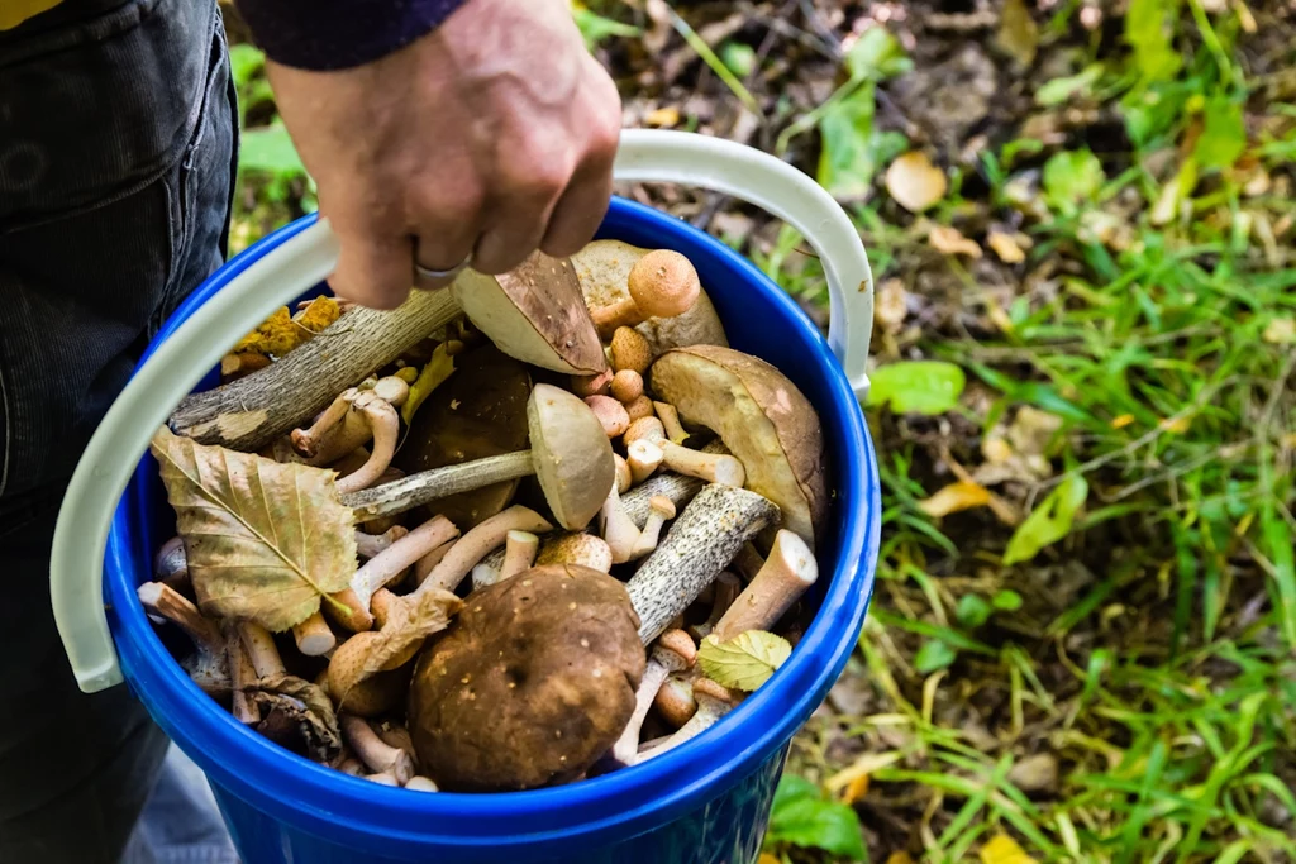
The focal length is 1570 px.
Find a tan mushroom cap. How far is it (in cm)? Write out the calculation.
Position in the image: (754, 425)
Endpoints: (685, 347), (827, 507)
Apparent size = sqrt((827 - 685)^2 + (507 - 347)^2) = 214 px
True size ≈ 7.9 cm
Depth = focal length * true size / apparent size = 1570 * 7.9 / 214 = 58.0 cm
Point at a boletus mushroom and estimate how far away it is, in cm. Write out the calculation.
Position in the image: (547, 459)
Endpoints: (347, 505), (609, 445)
Apparent size = sqrt((609 - 347)^2 + (505 - 445)^2) = 269 px
True size ≈ 9.3 cm
Depth = focal length * true size / apparent size = 1570 * 9.3 / 269 = 54.3 cm
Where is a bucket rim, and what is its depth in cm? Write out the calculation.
Position in the image: (551, 802)
Endpoints: (167, 730), (872, 569)
Apparent size = sqrt((872 - 167)^2 + (730 - 569)^2) = 723 px
True size ≈ 22.3 cm
Depth = focal length * true size / apparent size = 1570 * 22.3 / 723 = 48.4 cm
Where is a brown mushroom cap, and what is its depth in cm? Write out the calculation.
Position in the image: (528, 682)
Endpoints: (422, 772), (627, 593)
Apparent size = sqrt((627 - 422)^2 + (772 - 593)^2) = 272 px
True size ≈ 8.4 cm
Depth = focal length * true size / apparent size = 1570 * 8.4 / 272 = 48.5 cm
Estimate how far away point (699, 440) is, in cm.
62.4
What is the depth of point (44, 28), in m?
0.471
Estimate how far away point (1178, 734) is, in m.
0.775
